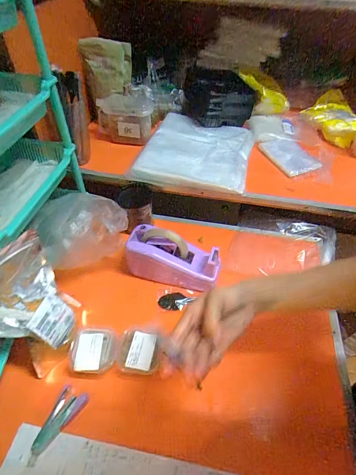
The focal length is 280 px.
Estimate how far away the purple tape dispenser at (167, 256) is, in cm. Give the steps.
Endpoints: (125, 244), (219, 272)
True size ≈ 20.5 cm
Size in pixels = sqrt((219 - 125)^2 + (272 - 244)^2) = 98 px
Depth = focal length * true size / size in pixels = 280 * 20.5 / 98 = 58.6 cm
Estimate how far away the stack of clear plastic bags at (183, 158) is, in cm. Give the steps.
Endpoints: (131, 166), (245, 188)
True size ≈ 30.9 cm
Size in pixels = sqrt((245 - 131)^2 + (188 - 166)^2) = 116 px
Depth = focal length * true size / size in pixels = 280 * 30.9 / 116 = 74.6 cm
